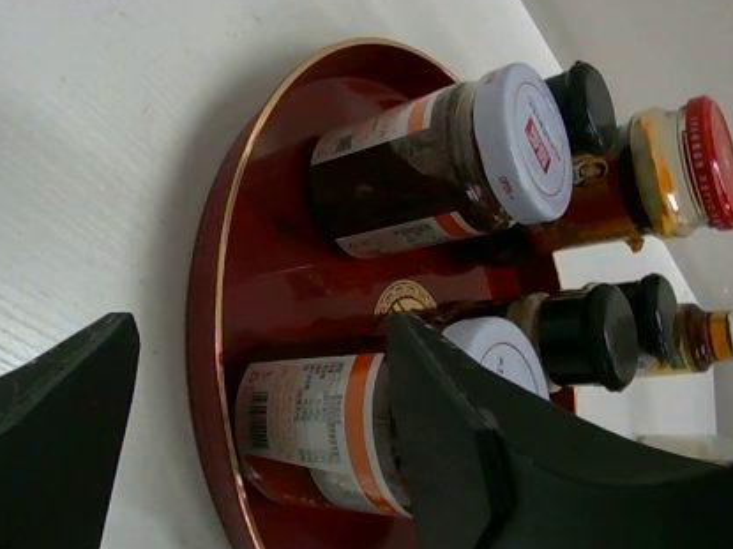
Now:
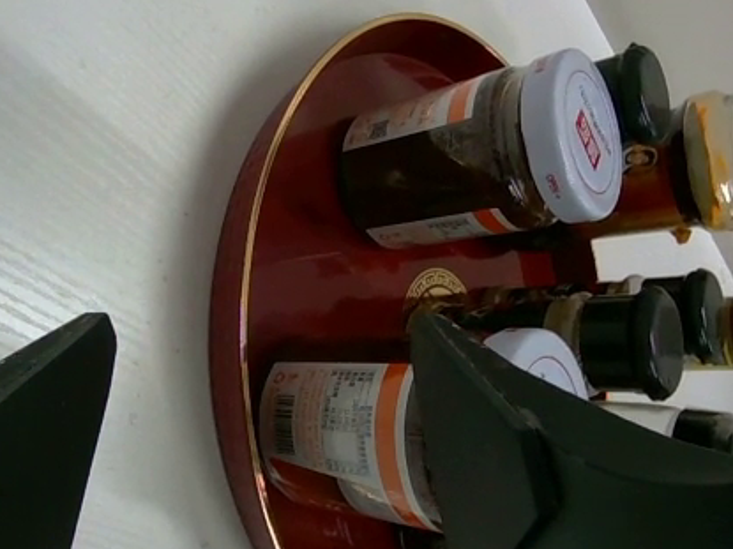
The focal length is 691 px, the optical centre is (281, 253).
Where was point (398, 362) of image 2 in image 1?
[366, 353]
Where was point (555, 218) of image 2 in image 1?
[512, 220]
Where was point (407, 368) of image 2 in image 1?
[374, 357]
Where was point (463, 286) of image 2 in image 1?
[432, 298]
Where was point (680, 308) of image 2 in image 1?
[634, 306]
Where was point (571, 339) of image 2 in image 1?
[531, 335]
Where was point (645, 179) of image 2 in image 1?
[597, 190]
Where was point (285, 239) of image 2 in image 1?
[257, 247]
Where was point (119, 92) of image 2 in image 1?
[98, 106]
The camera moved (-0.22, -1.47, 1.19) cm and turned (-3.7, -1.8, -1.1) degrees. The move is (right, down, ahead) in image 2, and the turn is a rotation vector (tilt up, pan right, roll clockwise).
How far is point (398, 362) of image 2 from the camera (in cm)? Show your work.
Same point in image 1: (366, 353)
Lens distortion: small
Corrected for the turn = (366, 353) rotated by (3.7, 1.8, 1.1) degrees = (386, 310)
Disparity in y = 310 - 362 = -52 px
Pixels from centre = 310 - 253 = 57 px
Depth = (focal length * move down - pixels from centre * move ahead) / disparity = (691 * (-1.47) - 57 * 1.19) / (-52) = (-1015.77 - 67.83) / (-52) = -1083.6 / (-52) = 20.8 cm
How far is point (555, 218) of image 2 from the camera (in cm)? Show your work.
Same point in image 1: (512, 220)
Lens distortion: small
Corrected for the turn = (512, 220) rotated by (3.7, 1.8, 1.1) degrees = (539, 179)
Disparity in y = 179 - 218 = -39 px
Pixels from centre = 179 - 253 = -74 px
Depth = (focal length * move down - pixels from centre * move ahead) / disparity = (691 * (-1.47) - (-74) * 1.19) / (-39) = (-1015.77 - (-88.06)) / (-39) = -927.71 / (-39) = 23.8 cm
